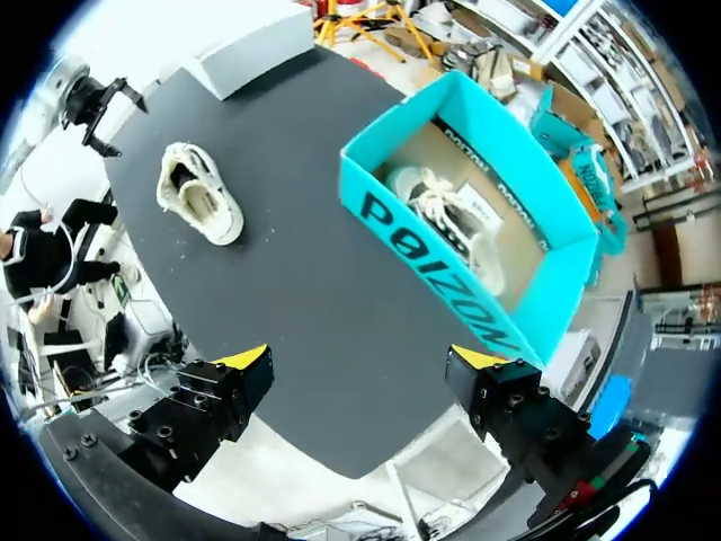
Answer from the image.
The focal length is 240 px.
<question>Looking at this photo, what's the depth of the spot at pixel (548, 344)?</question>
<answer>10.6 in</answer>
<question>Nearer to camera: the spot at pixel (386, 141), or the spot at pixel (167, 347)?</question>
<answer>the spot at pixel (386, 141)</answer>
<question>Estimate how far from the lens the spot at pixel (381, 194) is.</question>
<answer>10.0 in</answer>
<question>Distance between the spot at pixel (478, 375) and the spot at pixel (381, 194) please</question>
<answer>8.6 in</answer>
<question>Let me know whether the spot at pixel (316, 304) is farther from the camera than 20 in. Write 1 for yes and 0 for no.</question>
<answer>0</answer>
